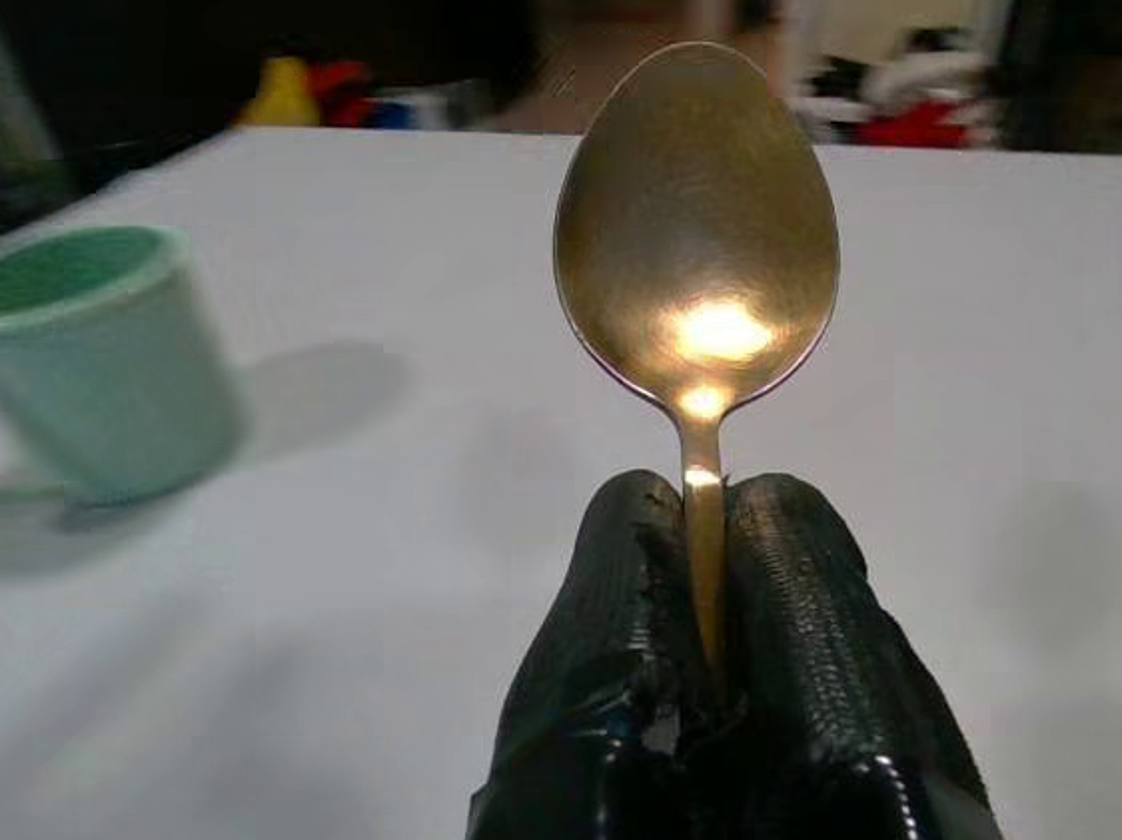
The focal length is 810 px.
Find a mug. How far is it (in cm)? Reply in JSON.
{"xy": [90, 360], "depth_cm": 25.9}
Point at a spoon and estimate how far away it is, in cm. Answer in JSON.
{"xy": [697, 240], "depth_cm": 12.1}
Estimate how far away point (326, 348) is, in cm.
37.6
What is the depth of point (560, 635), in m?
0.069
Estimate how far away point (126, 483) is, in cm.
28.7
